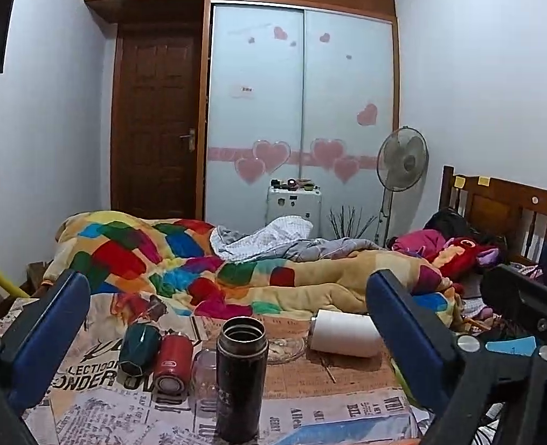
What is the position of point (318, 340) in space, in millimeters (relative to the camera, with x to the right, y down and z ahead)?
(90, 223, 599)

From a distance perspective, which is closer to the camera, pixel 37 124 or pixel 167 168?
pixel 37 124

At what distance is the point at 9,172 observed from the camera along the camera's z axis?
133.1 cm

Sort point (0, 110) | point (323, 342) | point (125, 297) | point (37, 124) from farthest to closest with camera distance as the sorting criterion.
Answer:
point (37, 124), point (0, 110), point (125, 297), point (323, 342)

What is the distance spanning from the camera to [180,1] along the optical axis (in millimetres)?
2080

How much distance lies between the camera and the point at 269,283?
3.581 feet

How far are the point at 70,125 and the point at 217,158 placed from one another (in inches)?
45.69

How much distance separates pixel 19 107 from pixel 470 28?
8.502ft

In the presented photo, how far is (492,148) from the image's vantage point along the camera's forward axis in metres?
1.421

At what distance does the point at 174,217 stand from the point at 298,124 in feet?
4.743

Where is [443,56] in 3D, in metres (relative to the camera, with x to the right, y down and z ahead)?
(1.134, -1.002, 1.736)

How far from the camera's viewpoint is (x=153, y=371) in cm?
48.0

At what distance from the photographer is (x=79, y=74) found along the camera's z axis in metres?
2.070

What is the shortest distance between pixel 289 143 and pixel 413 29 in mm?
1318

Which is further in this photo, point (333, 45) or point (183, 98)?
point (183, 98)

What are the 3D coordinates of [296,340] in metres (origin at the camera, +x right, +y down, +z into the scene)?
(0.053, 0.247, 0.664)

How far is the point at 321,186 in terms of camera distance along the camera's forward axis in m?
2.496

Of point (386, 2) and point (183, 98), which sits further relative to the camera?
point (183, 98)

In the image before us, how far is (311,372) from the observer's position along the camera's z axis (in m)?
0.573

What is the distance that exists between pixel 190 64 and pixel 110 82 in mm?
781

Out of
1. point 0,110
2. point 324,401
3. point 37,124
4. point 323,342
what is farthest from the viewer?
point 37,124

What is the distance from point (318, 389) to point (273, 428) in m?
0.117

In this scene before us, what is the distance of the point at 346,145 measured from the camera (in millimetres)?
2448
